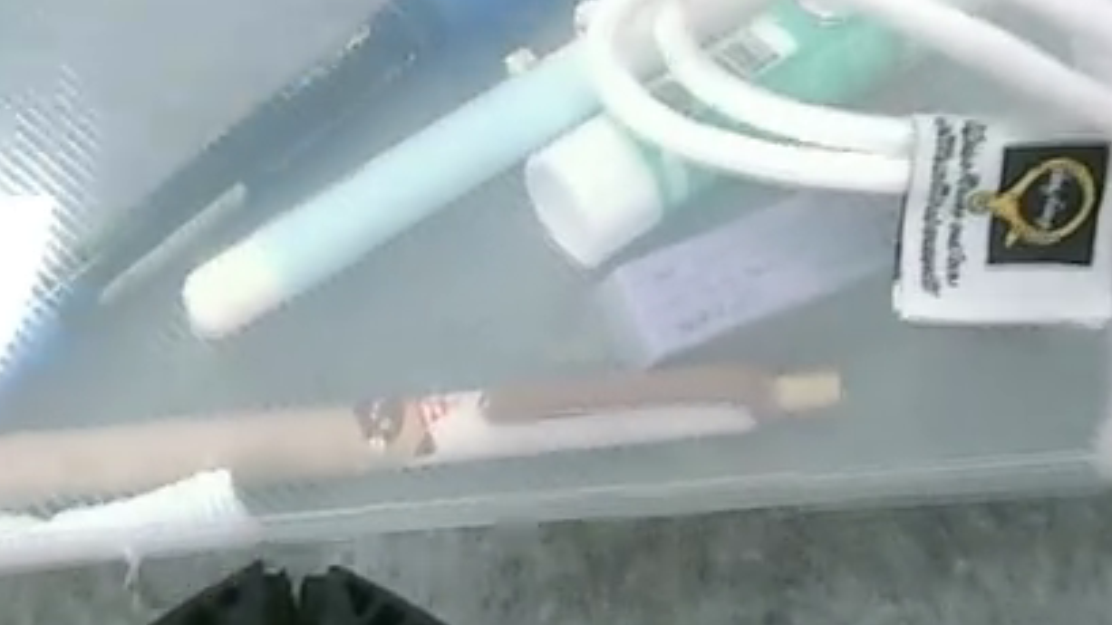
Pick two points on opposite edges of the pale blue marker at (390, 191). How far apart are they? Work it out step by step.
Real size ~ 1.3 cm
Endpoints: (370, 158), (411, 226)
Apparent size = sqrt((411 - 370)**2 + (226 - 158)**2) = 79 px
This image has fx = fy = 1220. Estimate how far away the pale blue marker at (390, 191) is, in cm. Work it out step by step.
Distance = focal length * real size / apparent size = 1220 * 1.3 / 79 = 20.1 cm
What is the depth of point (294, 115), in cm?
20.1
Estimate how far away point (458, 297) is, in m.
0.199
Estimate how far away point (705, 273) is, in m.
0.199
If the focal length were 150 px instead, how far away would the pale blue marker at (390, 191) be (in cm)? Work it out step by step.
Distance = focal length * real size / apparent size = 150 * 1.3 / 79 = 2.5 cm
